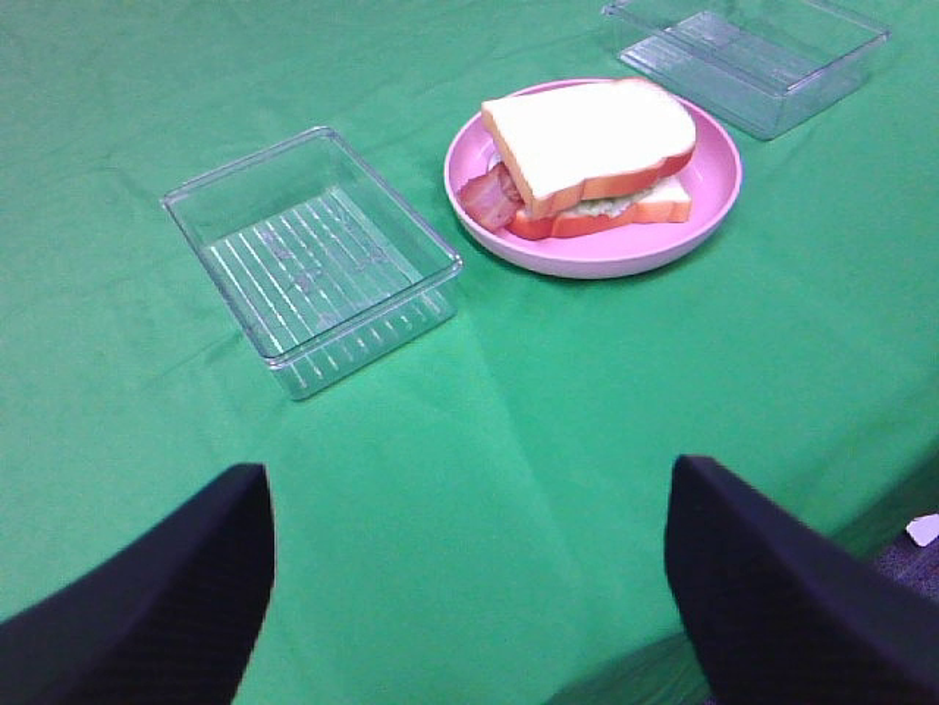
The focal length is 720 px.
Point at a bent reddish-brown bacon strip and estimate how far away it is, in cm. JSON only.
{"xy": [490, 199], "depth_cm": 50.9}
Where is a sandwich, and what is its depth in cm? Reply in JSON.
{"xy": [592, 157], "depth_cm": 49.4}
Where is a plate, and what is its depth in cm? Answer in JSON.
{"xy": [634, 248], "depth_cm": 50.1}
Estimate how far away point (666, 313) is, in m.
0.467
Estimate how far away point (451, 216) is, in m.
0.543
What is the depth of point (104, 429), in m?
0.442
